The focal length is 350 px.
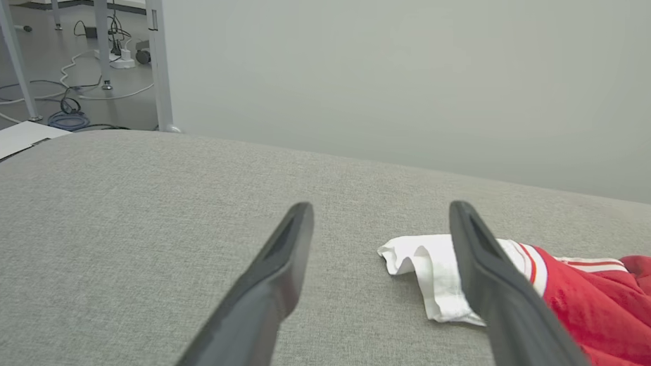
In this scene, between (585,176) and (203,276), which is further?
(585,176)

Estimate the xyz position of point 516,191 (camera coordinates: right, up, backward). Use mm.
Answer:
(259, -12, -442)

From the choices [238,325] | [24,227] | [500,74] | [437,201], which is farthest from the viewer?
[500,74]

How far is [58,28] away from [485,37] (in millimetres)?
2491

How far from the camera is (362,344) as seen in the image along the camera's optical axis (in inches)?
8.69

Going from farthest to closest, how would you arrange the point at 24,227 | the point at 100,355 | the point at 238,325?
the point at 24,227 → the point at 100,355 → the point at 238,325

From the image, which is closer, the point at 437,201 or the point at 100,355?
the point at 100,355

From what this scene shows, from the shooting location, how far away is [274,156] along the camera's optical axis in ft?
1.426

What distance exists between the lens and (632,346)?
8.16 inches

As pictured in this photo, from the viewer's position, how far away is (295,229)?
92mm

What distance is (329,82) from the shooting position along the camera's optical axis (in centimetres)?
64.5

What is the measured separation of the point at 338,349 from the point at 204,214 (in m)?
0.169

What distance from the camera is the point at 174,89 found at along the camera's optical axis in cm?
68.8

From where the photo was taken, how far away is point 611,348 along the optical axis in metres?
0.212

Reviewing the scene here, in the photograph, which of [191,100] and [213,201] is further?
[191,100]

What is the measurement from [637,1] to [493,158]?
35.6cm

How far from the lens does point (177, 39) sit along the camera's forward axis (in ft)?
2.093

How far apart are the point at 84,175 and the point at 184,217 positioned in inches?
5.00

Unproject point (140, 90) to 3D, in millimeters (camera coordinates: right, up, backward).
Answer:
(-776, 391, -1538)

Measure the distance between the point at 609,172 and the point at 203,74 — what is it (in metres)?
0.858

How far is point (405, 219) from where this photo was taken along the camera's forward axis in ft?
1.105

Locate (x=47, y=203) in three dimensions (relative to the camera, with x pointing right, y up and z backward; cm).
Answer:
(-23.6, -1.8, -31.3)

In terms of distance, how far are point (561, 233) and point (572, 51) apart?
40.0 cm
